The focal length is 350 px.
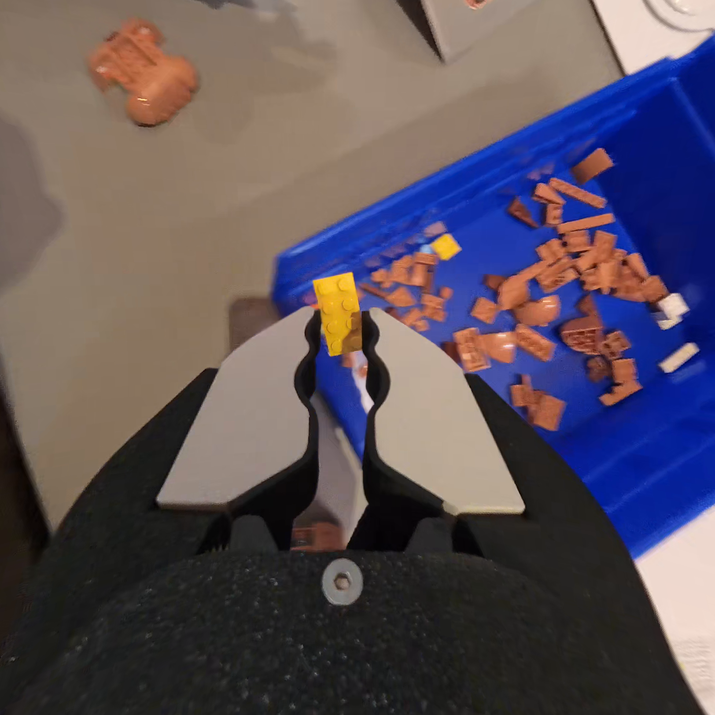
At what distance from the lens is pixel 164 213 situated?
0.847 feet

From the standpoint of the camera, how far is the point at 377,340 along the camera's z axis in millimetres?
111

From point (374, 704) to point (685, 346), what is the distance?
36.9 cm

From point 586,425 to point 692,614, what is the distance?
16.5 centimetres

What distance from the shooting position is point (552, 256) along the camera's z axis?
0.29m

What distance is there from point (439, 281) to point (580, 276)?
0.11 m

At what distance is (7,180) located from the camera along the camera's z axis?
0.24 m

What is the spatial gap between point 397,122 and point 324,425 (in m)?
0.25

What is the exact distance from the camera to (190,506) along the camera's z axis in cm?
6.4

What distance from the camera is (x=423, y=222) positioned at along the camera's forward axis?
22.4cm

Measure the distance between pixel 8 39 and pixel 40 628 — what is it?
0.41 m

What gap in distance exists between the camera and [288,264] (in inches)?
6.95

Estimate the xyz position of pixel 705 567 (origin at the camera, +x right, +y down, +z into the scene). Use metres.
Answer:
(0.271, 0.162, 0.302)

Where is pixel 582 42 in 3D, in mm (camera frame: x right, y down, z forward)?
(194, -275, 299)

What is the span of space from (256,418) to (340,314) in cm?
7.3

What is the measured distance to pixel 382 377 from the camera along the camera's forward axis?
0.10 m

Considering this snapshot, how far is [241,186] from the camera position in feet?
0.87

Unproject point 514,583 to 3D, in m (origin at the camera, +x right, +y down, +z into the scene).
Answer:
(0.022, 0.032, 0.054)
